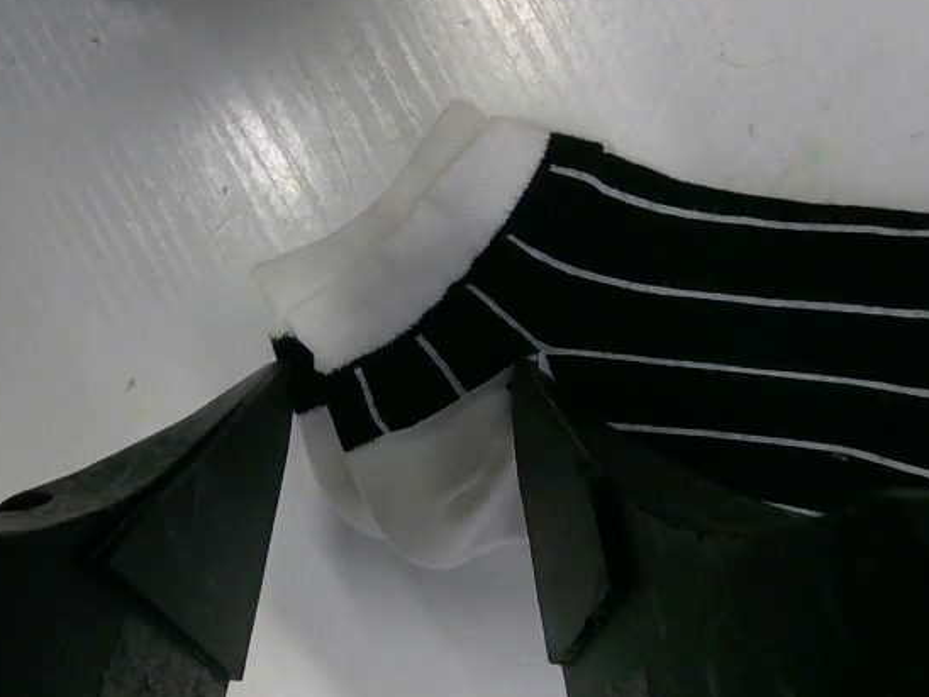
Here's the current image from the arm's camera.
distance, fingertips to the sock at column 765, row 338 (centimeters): 7.8
